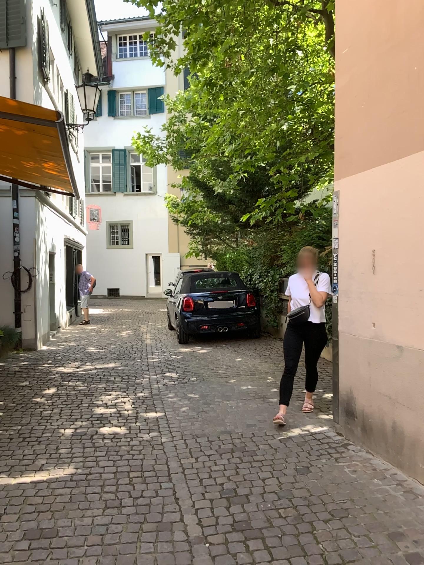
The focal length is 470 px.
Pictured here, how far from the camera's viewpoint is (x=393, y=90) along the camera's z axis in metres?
3.28

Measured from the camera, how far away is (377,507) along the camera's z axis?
2.79 m

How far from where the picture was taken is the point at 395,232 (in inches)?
130

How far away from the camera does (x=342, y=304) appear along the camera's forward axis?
3.96m

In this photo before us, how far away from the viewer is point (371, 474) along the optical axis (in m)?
3.22

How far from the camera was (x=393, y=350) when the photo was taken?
3334mm

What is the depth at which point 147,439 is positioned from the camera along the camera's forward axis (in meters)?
4.01

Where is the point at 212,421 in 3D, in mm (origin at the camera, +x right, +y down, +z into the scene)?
(-8, 1321, 4426)

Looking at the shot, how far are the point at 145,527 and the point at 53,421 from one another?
2123 mm

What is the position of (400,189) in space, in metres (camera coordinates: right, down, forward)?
(1.28, -0.62, 3.23)

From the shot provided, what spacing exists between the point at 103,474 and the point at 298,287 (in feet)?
7.76

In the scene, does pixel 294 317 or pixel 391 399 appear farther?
pixel 294 317

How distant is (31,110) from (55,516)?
3031mm

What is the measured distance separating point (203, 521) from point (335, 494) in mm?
863

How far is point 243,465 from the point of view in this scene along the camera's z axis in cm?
344

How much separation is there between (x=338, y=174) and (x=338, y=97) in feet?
2.15

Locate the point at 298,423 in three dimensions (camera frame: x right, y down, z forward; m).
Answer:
(0.77, 1.29, 4.27)

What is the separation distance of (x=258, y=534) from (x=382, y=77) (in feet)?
10.2

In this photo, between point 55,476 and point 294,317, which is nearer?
point 55,476

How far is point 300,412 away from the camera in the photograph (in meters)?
4.53
